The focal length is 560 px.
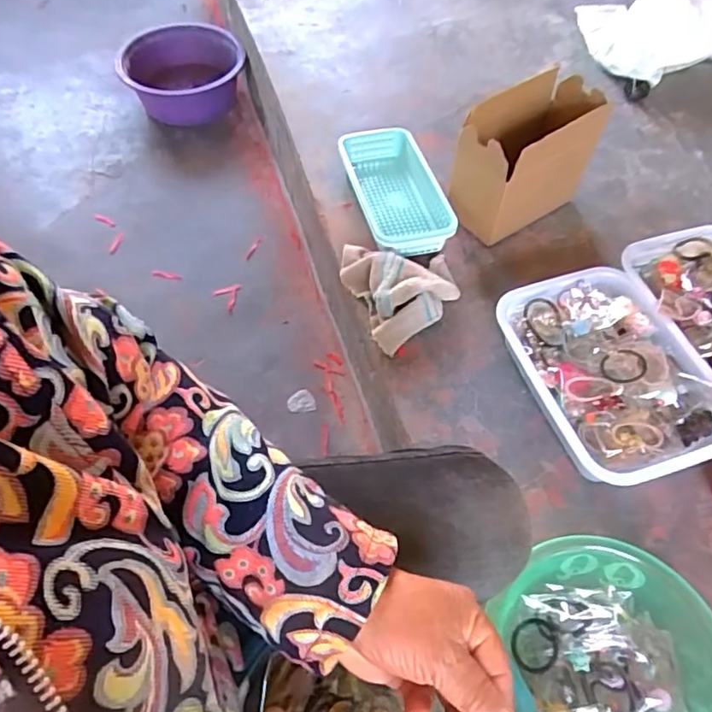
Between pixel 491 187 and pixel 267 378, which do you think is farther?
pixel 267 378

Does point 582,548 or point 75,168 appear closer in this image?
point 582,548

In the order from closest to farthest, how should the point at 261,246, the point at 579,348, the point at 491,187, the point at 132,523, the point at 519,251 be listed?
the point at 132,523 < the point at 579,348 < the point at 491,187 < the point at 519,251 < the point at 261,246

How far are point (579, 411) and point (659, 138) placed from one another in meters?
0.665

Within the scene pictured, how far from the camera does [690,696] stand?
0.564m

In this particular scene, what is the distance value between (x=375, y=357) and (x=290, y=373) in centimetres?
23.1

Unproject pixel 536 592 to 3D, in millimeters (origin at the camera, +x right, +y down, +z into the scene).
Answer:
(196, 257, 611)

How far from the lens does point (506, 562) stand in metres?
0.421

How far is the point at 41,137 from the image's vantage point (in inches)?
53.97

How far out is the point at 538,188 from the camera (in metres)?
0.842

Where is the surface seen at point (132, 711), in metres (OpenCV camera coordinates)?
(-0.080, 0.127, 0.196)

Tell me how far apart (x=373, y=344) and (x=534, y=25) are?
37.17 inches

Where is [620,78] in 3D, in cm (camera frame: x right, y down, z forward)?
(52.2, -54.9, 113.4)

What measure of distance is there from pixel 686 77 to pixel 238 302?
3.340 feet

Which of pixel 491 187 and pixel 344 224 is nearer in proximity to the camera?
pixel 491 187

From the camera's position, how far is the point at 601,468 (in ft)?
2.157

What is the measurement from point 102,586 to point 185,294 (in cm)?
93.5

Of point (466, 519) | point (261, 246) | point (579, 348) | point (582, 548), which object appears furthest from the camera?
point (261, 246)

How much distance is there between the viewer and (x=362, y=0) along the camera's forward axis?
1312mm

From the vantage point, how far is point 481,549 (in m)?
0.411

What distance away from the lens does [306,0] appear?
130.8 centimetres

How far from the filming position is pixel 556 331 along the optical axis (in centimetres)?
74.9

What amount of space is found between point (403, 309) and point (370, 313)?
70 mm
